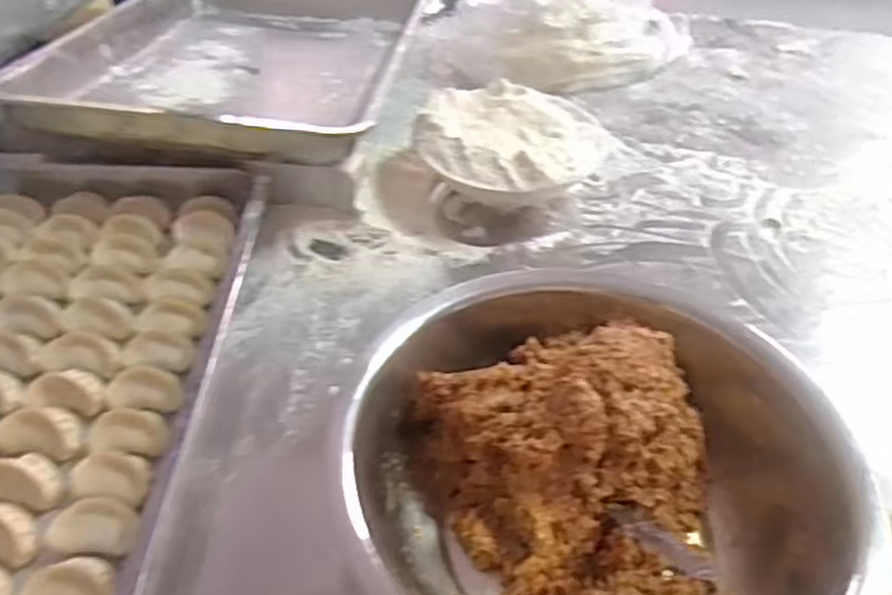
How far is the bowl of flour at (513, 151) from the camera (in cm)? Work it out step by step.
Endpoints: (411, 145), (617, 145)
True size ≈ 19.3 cm
Apparent size = 617 - 411 = 206 px
Focal length ≈ 760 px
Distance = focal length · true size / apparent size = 760 · 19.3 / 206 = 71.2 cm
